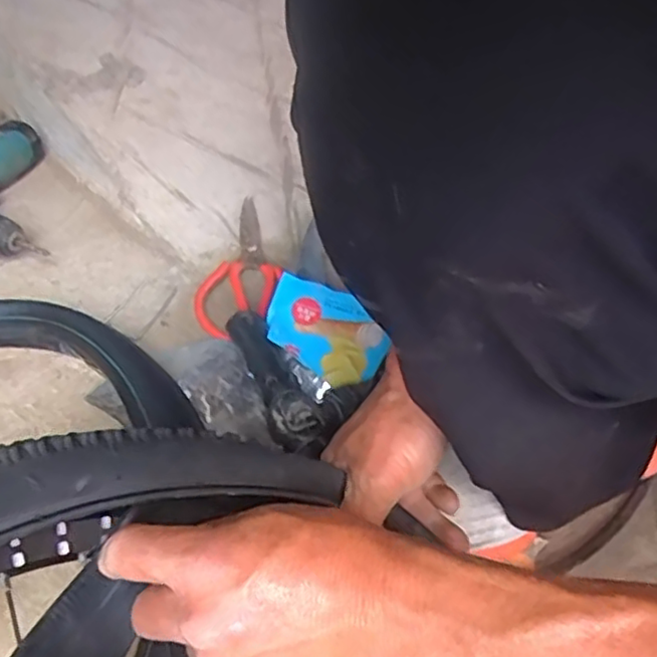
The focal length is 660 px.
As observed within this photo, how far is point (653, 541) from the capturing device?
495mm

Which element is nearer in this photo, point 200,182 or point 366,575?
point 366,575

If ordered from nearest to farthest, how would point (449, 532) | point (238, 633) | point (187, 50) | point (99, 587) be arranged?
point (238, 633), point (99, 587), point (449, 532), point (187, 50)

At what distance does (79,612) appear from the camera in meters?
0.314

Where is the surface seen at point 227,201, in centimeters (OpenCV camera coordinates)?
(-11.3, -14.2, 73.0)

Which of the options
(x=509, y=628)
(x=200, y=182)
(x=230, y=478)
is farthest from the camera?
(x=200, y=182)

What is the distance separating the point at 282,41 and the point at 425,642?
2.957 ft

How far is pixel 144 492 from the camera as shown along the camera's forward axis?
343 millimetres

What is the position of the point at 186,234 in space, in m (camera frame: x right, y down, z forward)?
(-0.150, -0.099, 0.693)

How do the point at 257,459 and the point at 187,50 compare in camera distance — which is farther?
the point at 187,50

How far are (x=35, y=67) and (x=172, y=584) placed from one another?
72.9 centimetres

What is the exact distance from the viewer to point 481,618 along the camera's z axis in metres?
0.238

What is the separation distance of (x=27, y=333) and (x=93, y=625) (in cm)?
31.5

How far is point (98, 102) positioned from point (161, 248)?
0.214 meters

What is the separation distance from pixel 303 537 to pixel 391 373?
0.132m

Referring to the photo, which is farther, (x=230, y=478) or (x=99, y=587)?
(x=230, y=478)

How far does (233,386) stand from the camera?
0.555m

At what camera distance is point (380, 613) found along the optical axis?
10.19 inches

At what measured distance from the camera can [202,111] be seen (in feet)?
2.698

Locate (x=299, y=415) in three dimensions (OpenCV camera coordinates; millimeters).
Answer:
(-22, 66, 497)

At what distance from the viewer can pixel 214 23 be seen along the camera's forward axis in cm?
95.3

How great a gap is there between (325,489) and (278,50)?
2.483 ft

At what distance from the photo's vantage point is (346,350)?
565mm
